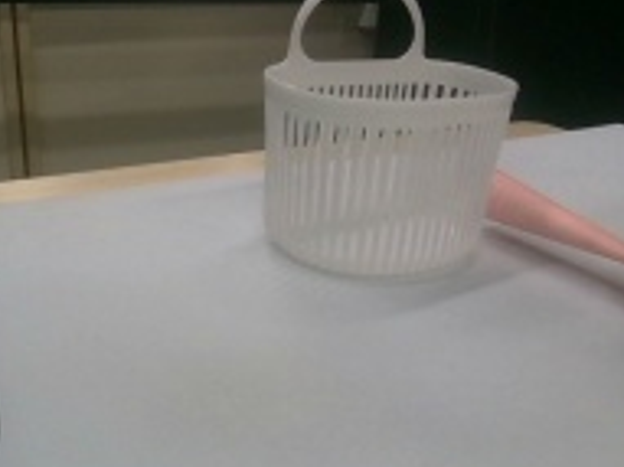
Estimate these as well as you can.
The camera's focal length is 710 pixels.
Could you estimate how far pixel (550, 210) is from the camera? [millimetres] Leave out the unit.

410

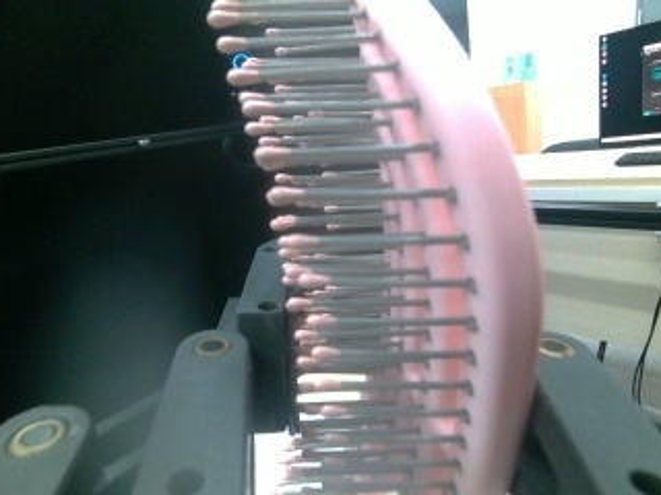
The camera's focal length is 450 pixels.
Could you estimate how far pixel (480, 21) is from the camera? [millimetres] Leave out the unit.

3804

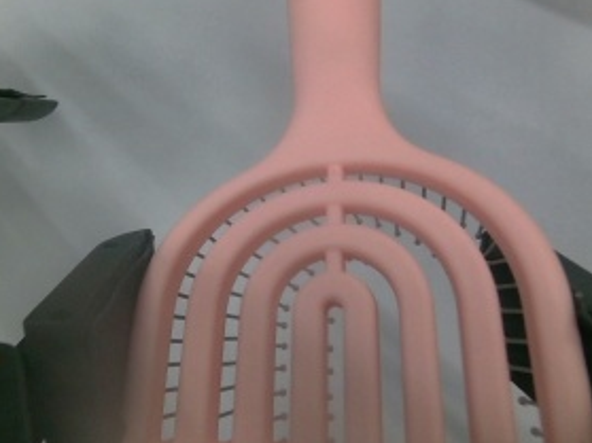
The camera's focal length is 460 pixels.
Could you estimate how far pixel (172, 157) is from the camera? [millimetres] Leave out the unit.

231

